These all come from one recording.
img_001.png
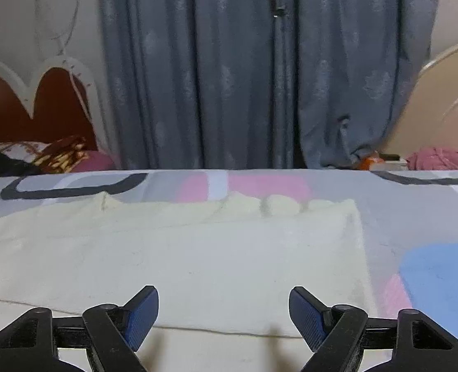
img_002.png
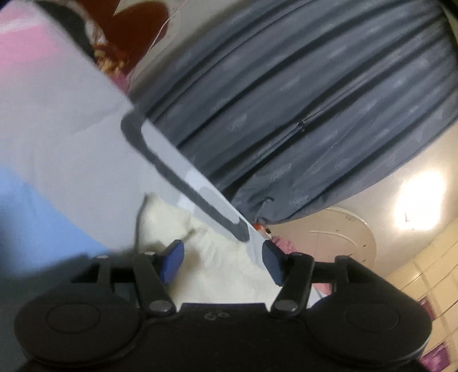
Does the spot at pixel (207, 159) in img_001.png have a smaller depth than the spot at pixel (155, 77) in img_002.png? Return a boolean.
false

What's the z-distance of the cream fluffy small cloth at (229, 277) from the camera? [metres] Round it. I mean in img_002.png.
0.21m

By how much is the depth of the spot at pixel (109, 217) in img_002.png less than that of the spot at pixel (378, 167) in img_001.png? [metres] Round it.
0.97m

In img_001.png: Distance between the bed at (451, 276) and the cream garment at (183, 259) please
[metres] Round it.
0.24m

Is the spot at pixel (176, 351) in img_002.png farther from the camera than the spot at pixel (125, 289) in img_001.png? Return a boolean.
false

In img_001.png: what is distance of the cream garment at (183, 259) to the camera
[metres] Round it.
0.25m

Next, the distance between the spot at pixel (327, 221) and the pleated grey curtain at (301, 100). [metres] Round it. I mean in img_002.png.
0.91m

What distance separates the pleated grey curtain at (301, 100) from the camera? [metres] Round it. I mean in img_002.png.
1.00m

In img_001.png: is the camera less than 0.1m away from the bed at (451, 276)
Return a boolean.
false

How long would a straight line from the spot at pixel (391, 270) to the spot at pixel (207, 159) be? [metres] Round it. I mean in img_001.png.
1.06m

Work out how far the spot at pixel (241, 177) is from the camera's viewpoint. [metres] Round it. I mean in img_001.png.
0.38m

